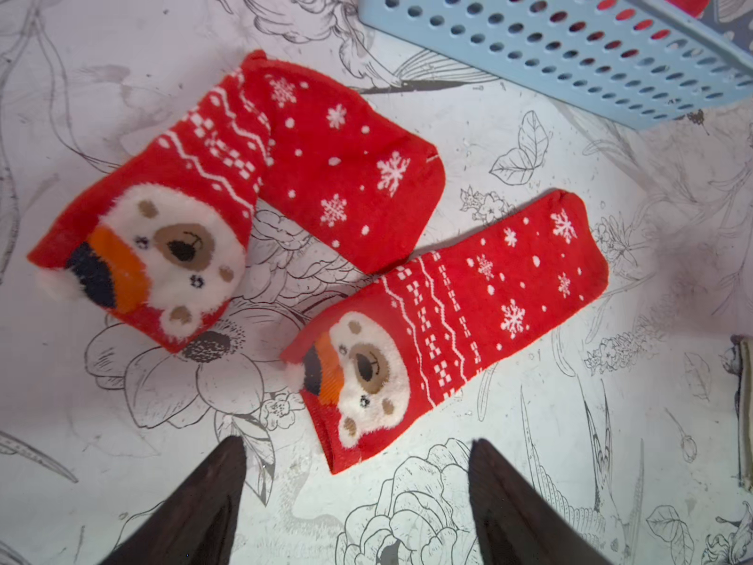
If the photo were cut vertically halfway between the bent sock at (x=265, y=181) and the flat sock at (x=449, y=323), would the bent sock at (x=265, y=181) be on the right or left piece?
left
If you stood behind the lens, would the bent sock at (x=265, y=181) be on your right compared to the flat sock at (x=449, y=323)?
no
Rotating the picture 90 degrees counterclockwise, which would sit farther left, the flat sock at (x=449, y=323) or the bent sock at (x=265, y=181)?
the bent sock
